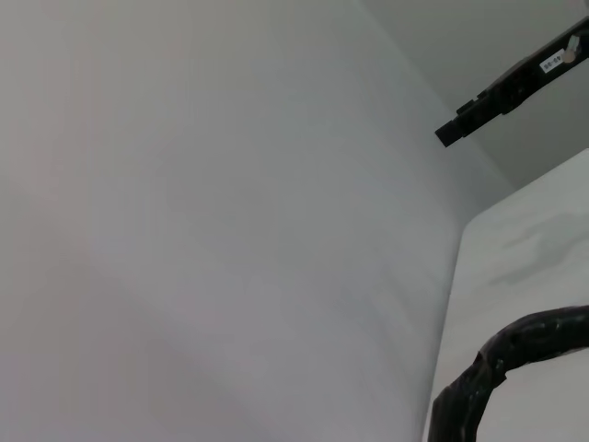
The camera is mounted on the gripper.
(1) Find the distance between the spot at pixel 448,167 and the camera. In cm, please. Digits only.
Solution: 82.2
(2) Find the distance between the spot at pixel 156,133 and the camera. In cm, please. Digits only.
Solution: 44.0
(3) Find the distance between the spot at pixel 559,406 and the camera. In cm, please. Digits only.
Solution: 40.5
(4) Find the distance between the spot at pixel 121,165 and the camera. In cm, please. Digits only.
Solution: 39.9
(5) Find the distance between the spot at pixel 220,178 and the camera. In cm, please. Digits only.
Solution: 46.8
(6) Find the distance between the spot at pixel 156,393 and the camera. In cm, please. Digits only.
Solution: 33.6
